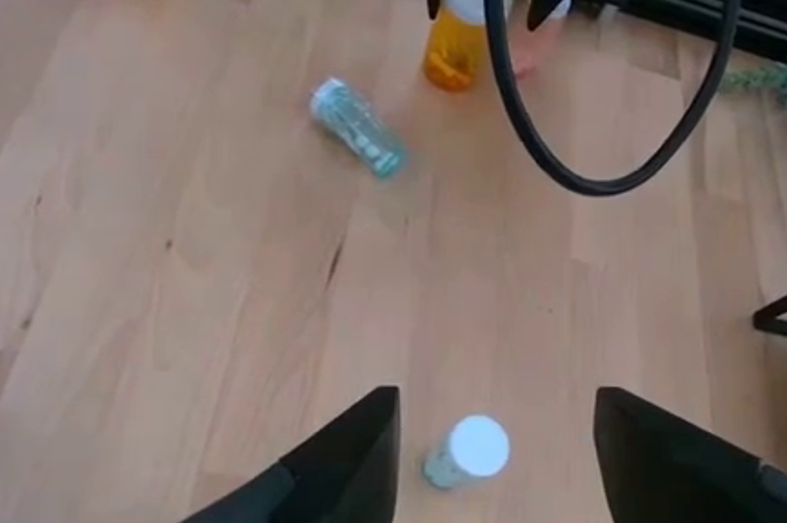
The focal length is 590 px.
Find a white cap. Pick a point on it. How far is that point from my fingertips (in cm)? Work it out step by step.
Where the fingertips would meet: at (493, 420), depth ≈ 10.9 cm
White cap: at (478, 440), depth ≈ 25.3 cm
Ahead = object depth - fingertip depth = 25.3 - 10.9 = 14.4 cm
Right of the fingertips ≈ 0.8 cm
Down from the fingertips ≈ 3.3 cm
Distance = √(ahead² + right² + down²) = √(14.4² + 0.8² + 3.3²) = 14.8 cm
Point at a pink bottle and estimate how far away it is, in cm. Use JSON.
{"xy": [531, 42], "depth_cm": 40.9}
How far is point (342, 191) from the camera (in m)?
0.355
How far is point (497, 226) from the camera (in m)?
0.373
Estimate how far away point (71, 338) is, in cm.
28.6
